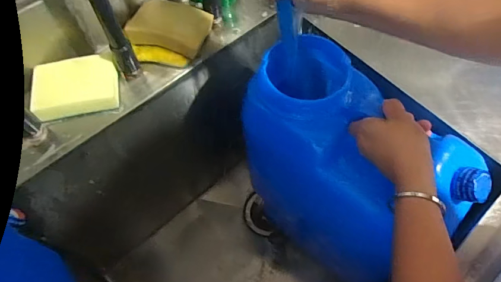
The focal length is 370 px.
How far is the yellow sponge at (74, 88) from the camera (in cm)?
48.8
